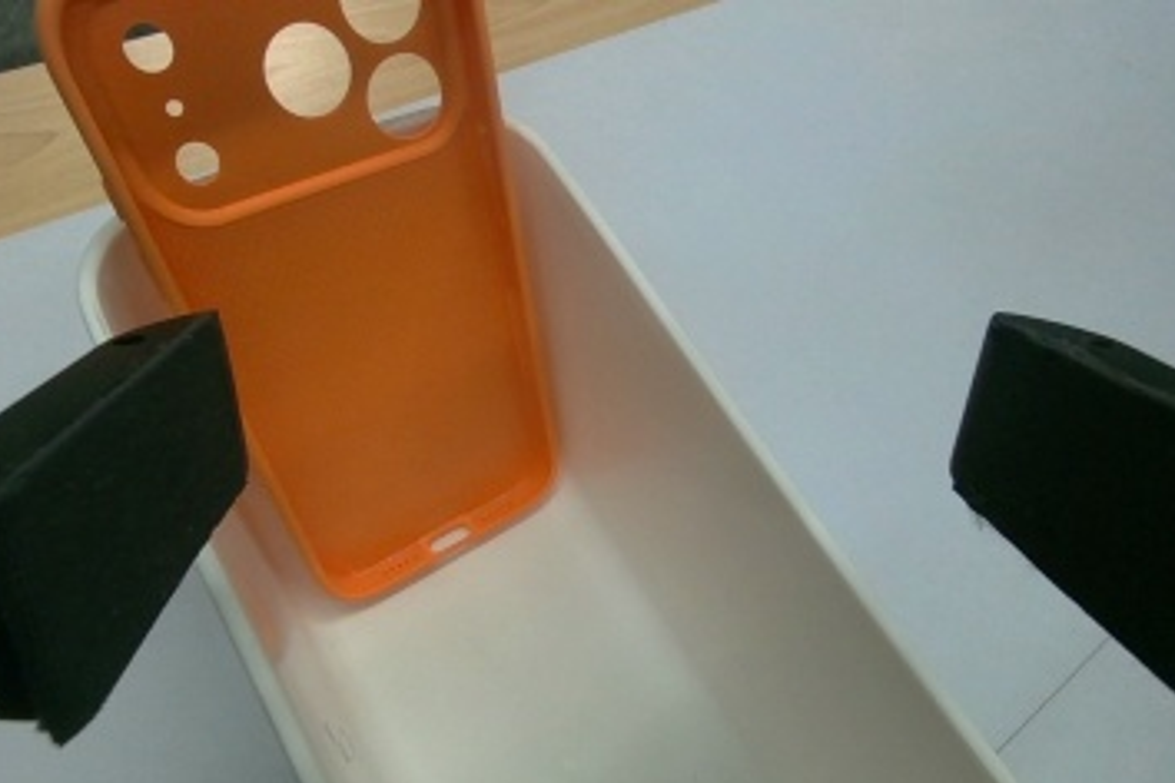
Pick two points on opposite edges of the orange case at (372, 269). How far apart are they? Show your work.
Physical span ≈ 7.4 cm
Opposite edges: (173, 303), (520, 245)
Apparent span = √((520 − 173)² + (303 − 245)²) = 352 px
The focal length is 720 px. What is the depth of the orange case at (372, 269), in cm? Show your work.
Distance = focal length × physical span / apparent span = 720 × 7.4 / 352 = 15.1 cm
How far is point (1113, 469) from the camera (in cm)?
6.9
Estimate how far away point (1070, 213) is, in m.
0.318
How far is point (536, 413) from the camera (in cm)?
20.3
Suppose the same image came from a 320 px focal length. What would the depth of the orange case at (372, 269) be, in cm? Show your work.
Distance = focal length × physical span / apparent span = 320 × 7.4 / 352 = 6.7 cm
